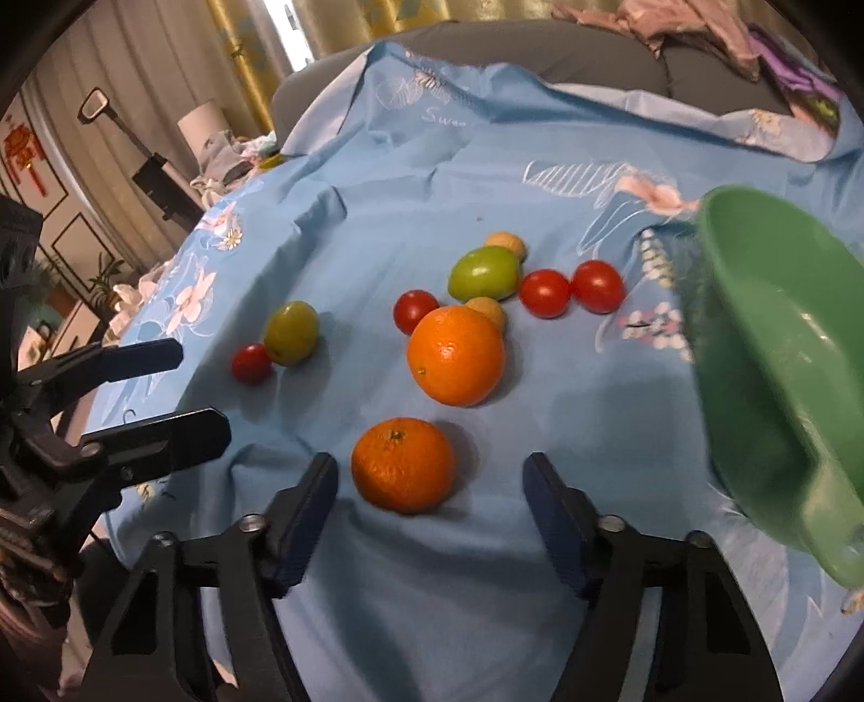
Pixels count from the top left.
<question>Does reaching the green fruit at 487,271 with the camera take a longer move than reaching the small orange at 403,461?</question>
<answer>Yes.</answer>
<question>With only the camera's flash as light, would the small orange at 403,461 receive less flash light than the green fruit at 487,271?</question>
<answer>No.</answer>
